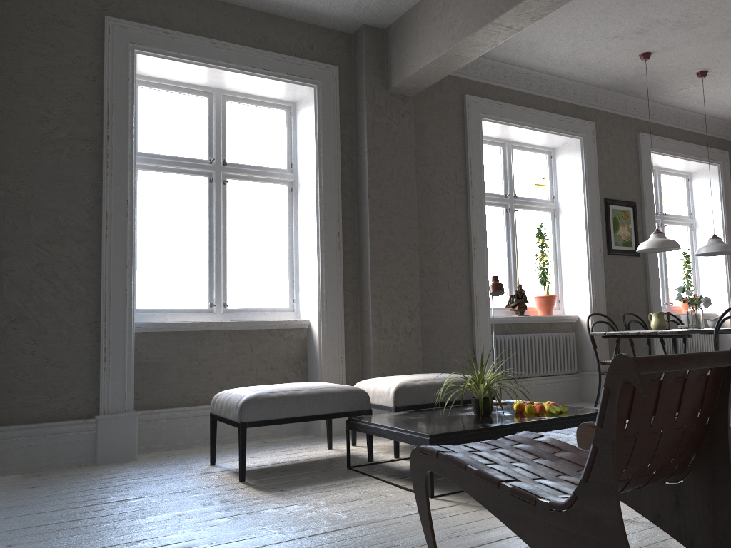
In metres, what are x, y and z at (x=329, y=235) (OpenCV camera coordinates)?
(-0.50, -0.30, 5.02)

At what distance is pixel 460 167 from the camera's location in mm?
5825

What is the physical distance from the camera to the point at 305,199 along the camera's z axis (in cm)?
519

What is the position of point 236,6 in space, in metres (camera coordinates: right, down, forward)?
(-1.19, -2.04, 4.82)

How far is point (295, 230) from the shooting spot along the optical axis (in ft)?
17.4

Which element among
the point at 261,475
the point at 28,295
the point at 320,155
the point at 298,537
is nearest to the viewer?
the point at 298,537

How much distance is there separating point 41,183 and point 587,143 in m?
5.16

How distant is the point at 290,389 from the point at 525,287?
328 inches

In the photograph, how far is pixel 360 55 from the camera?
5203 millimetres

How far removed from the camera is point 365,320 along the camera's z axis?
16.5 feet

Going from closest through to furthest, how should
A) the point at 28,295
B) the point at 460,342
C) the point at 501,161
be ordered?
the point at 28,295
the point at 460,342
the point at 501,161

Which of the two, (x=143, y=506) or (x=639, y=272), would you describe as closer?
(x=143, y=506)

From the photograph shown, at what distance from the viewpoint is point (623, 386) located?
1.60 m

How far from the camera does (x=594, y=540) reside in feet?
5.14

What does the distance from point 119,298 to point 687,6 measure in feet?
15.8

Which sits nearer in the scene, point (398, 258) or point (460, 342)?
point (398, 258)

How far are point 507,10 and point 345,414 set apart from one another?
2.70 m

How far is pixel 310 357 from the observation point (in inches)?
199

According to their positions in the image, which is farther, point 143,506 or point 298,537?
point 143,506

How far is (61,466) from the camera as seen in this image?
3.91 metres

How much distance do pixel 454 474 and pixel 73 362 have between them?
2.97m

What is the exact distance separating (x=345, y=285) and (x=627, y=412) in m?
3.60

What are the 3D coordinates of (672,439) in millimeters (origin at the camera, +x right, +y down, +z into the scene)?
(779, 461, 1762)
